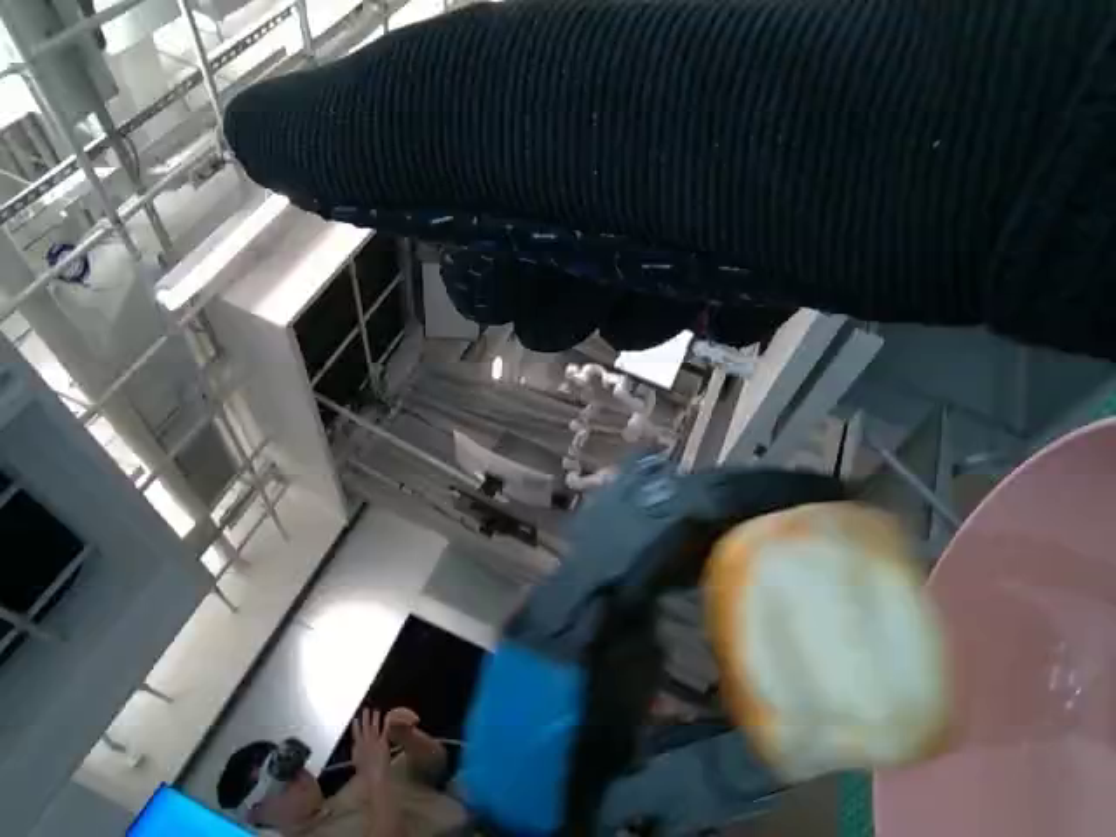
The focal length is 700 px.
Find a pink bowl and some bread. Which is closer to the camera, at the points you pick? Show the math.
Pink bowl: pixel (1043, 768), depth ≈ 22.6 cm
Bread: pixel (820, 609), depth ≈ 12.3 cm
Compare the depths: 12.3 < 22.6
Answer: bread
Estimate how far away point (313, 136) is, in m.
0.086
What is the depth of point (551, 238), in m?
0.087
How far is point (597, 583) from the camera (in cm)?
14.6
